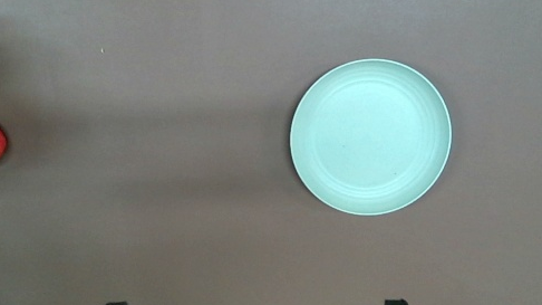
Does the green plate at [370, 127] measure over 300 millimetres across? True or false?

False.

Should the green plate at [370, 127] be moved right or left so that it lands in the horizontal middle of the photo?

Left.

